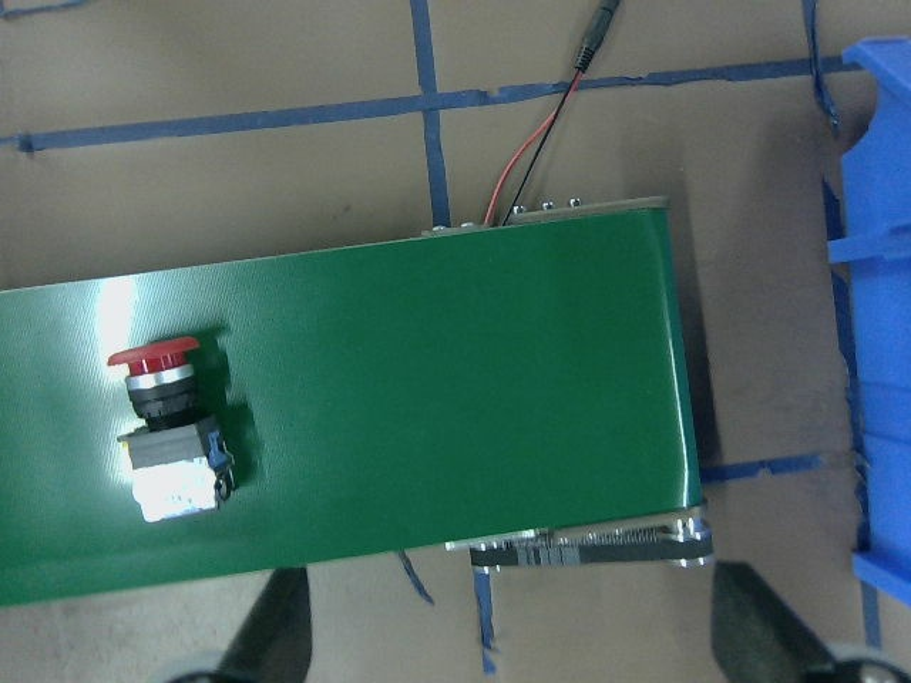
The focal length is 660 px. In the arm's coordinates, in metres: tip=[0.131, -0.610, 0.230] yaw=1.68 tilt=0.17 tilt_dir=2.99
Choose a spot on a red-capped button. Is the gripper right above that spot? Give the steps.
Red-capped button: pixel (157, 356)
Going straight down, the gripper lands at: (469, 478)
Offset right in the picture: about -0.143 m
Offset up in the picture: about 0.062 m
Picture right, in the arm's axes = (cos(yaw), sin(yaw)) = (cos(1.68), sin(1.68)) = (-0.109, 0.994)
Picture up, in the arm's axes = (-sin(yaw), cos(yaw)) = (-0.994, -0.109)
Move = offset right * picture right + offset up * picture up = -0.143 * (-0.109, 0.994) + 0.062 * (-0.994, -0.109) = (-0.046, -0.149) m
Target = tip + move = (0.131, -0.610) + (-0.046, -0.149) = (0.085, -0.759) m
Distance to move = sqrt((-0.046)^2 + (-0.149)^2) = 0.156 m
Lined up (within 0.02 m)? 0.156 >= 0.02, so no
